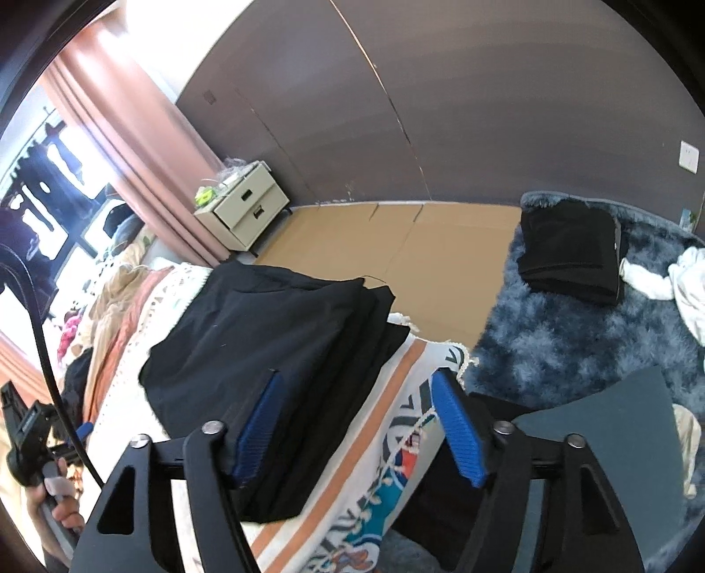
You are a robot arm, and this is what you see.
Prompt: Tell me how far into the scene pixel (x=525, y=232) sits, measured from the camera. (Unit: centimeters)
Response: It's roughly 72.3 cm from the lens.

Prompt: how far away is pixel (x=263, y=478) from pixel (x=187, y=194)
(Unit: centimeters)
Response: Straight line: 167.1 cm.

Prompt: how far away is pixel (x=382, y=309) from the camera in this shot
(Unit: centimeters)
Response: That's 26.9 cm.

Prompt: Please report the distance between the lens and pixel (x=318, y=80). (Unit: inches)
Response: I'd estimate 30.1 in.

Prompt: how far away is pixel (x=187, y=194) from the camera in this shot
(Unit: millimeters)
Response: Somewhere near 1313 mm.

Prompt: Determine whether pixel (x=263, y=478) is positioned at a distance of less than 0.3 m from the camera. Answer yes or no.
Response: yes

